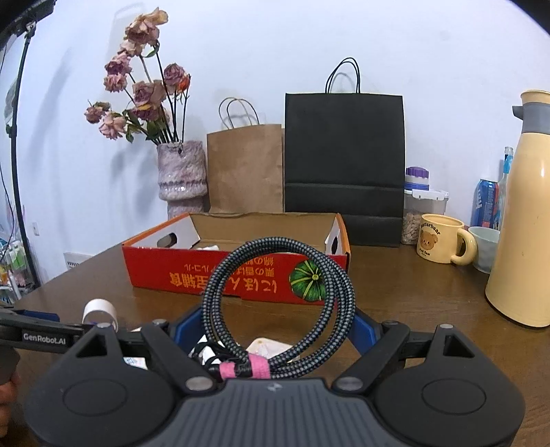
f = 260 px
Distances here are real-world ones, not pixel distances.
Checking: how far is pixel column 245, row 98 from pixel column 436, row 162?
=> 52.2cm
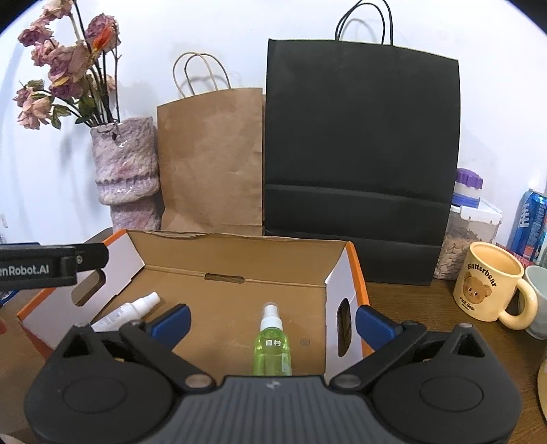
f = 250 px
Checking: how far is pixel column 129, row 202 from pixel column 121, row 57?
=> 35.1cm
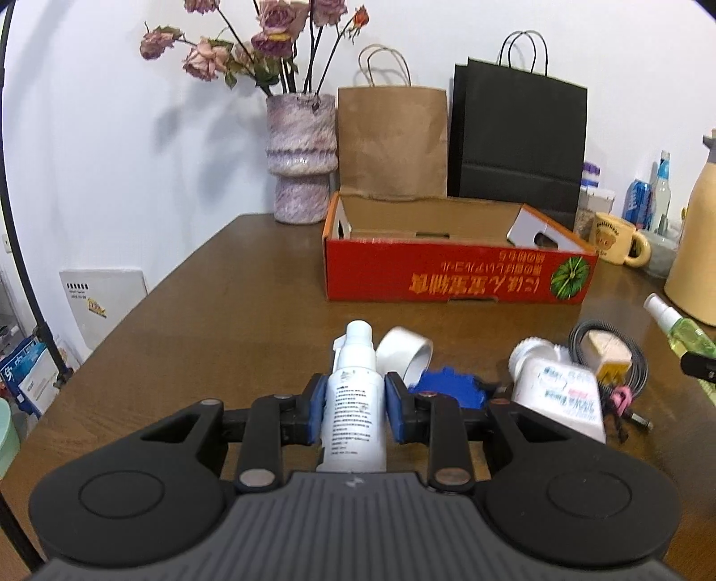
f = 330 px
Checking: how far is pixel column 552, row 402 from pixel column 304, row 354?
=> 19.6cm
